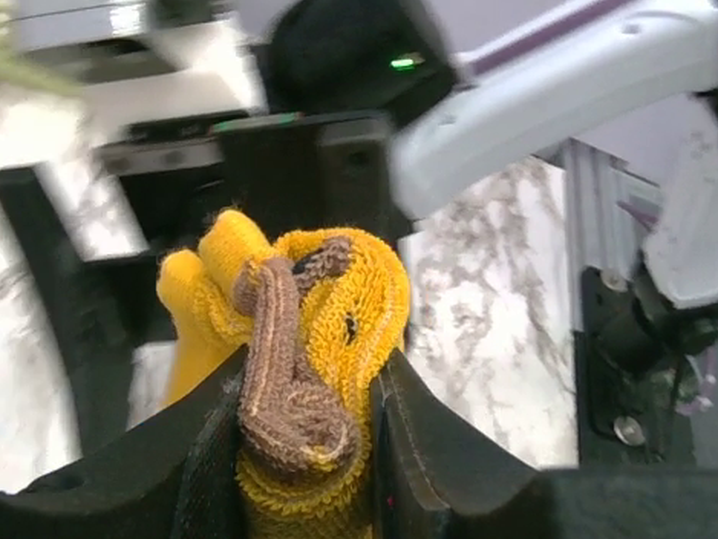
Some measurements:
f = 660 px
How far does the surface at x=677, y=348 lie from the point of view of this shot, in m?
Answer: Estimated at 0.590 metres.
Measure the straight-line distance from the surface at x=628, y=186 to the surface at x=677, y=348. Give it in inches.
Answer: Just about 12.6 inches.
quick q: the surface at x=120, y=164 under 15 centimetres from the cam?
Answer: No
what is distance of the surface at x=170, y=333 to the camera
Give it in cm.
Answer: Estimated at 28.2 centimetres.
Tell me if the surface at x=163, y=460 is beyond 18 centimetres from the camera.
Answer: No
